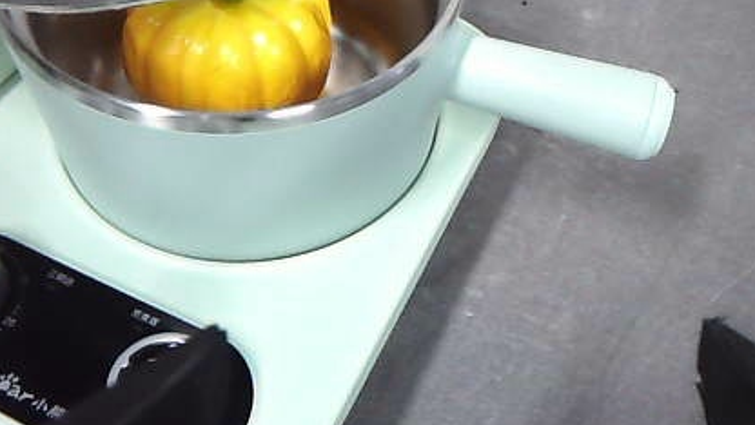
(1) how to center the jaws on the yellow-orange pumpkin @ x=225, y=35? left or right, up or down, how much
If something is missing from the image, reply "None".
Solution: 0.087 meters to the left / 0.004 meters up
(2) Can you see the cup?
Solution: no
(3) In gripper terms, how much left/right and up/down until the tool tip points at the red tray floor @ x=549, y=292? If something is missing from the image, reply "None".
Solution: None
